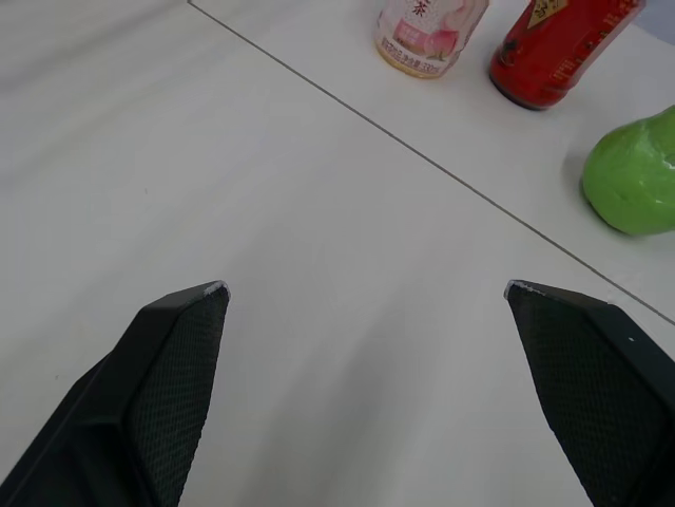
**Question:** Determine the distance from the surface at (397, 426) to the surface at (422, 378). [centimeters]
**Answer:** ~2.3 cm

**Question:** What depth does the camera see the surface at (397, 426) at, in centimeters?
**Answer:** That's 16.1 cm.

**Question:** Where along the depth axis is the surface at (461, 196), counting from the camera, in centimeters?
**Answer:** I'd say 24.0 cm.

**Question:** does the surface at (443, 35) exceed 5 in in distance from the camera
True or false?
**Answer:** true

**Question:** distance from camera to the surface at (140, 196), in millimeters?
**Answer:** Somewhere near 184 mm.

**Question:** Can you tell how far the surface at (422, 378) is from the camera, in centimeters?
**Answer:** About 17.3 cm.

